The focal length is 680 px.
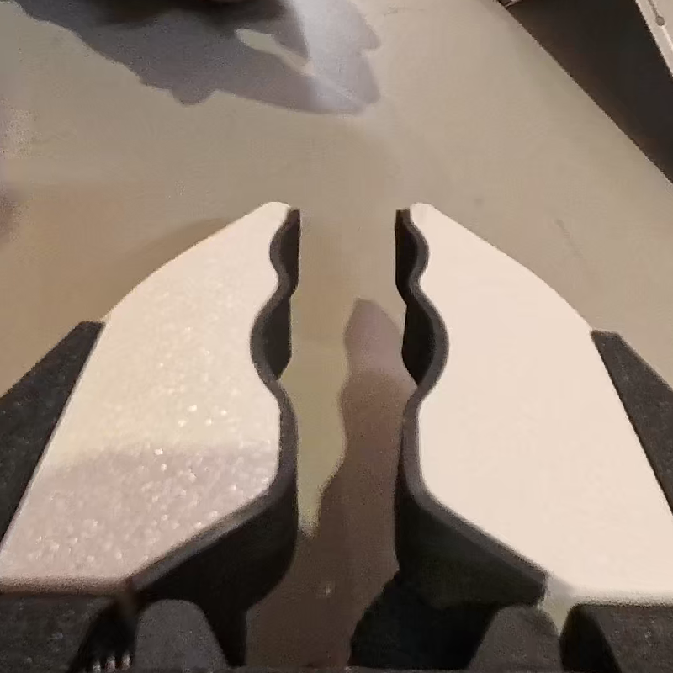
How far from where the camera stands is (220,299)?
0.100 m

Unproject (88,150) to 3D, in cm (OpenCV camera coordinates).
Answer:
(-8.4, -6.4, 22.5)

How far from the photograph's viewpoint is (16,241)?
0.683 feet

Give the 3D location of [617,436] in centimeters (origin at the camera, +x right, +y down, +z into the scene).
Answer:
(3.3, 1.1, 8.1)

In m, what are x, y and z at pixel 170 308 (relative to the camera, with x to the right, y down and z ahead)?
(-0.024, -0.005, 0.098)

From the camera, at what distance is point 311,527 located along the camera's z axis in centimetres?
17.0

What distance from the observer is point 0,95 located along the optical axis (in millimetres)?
237

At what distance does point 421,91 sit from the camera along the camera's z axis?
235 mm

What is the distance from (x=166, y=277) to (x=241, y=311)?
1.5cm

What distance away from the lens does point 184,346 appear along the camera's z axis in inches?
3.62

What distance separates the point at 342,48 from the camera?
0.807 feet

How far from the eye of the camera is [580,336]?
0.311 feet

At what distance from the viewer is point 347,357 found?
189mm
